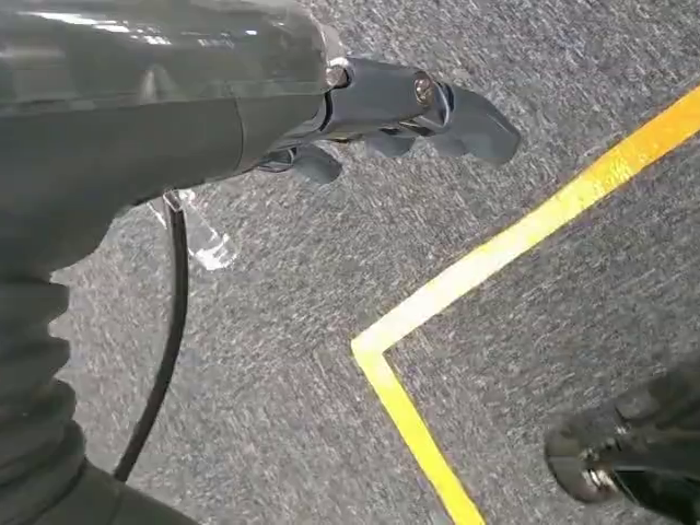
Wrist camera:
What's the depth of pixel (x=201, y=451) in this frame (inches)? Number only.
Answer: 24
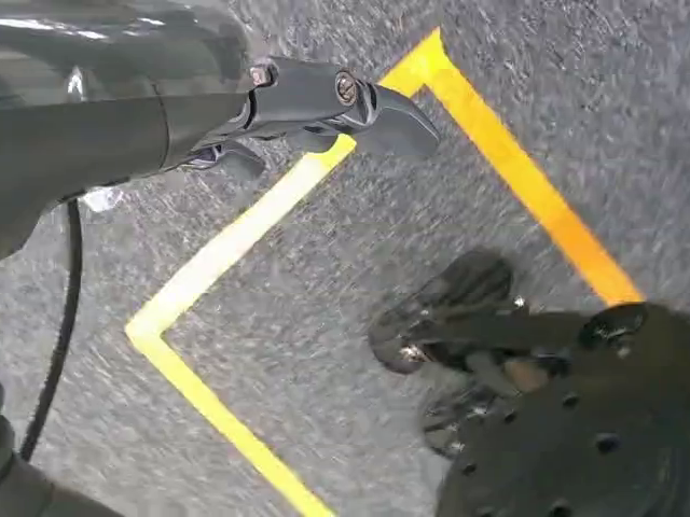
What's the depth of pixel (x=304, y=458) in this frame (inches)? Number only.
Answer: 21
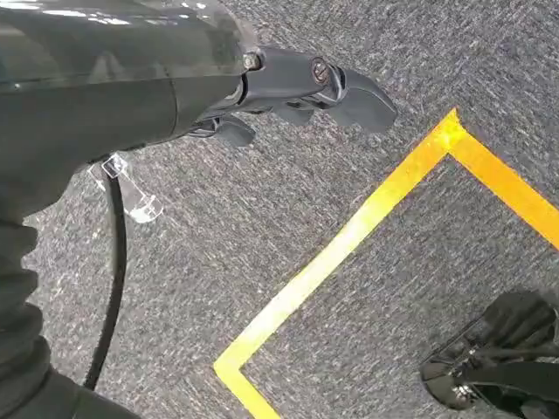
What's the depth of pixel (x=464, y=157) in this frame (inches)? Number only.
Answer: 17
